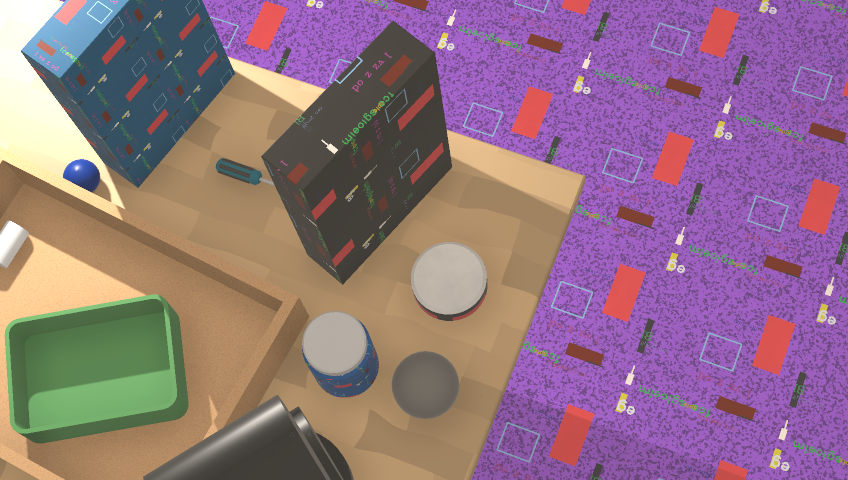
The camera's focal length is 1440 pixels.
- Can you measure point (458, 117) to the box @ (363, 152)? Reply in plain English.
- Between point (458, 117) and the box @ (363, 152), the distance is 3.8 ft.
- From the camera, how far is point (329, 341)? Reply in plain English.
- The distance from the camera to point (329, 341) comes out to 4.9 ft.
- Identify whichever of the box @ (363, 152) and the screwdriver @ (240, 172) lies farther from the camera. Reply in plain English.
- From the camera's viewpoint, the farther of the box @ (363, 152) and the screwdriver @ (240, 172) is the screwdriver.
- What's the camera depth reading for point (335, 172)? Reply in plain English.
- In this image, the depth of point (335, 172) is roughly 4.6 ft.
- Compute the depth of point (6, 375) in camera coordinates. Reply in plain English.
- From the look of it, point (6, 375) is 5.4 ft from the camera.
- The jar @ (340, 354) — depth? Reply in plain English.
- The jar @ (340, 354) appears at a camera distance of 4.9 ft.
